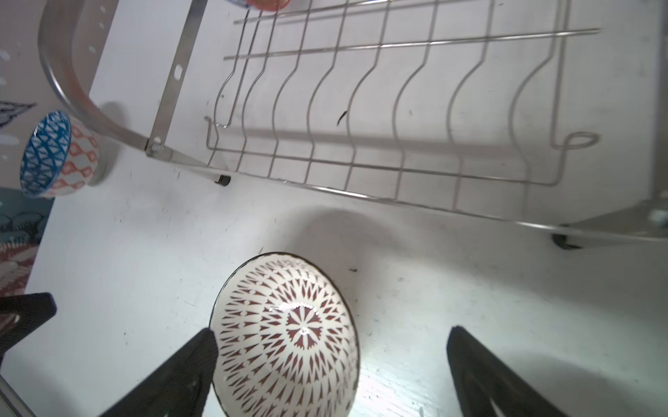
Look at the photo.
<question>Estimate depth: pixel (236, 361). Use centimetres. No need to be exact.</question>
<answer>Around 18 centimetres.</answer>
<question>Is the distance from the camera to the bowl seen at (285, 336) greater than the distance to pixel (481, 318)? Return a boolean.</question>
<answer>True</answer>
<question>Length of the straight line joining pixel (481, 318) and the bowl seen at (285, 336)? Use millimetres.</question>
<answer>Around 152 millimetres.</answer>
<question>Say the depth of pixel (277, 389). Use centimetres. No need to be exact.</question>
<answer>Around 18 centimetres.</answer>
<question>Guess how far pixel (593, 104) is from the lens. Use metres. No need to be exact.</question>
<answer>Around 0.16 metres.</answer>
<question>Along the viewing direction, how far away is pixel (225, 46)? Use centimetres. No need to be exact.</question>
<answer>Around 30 centimetres.</answer>
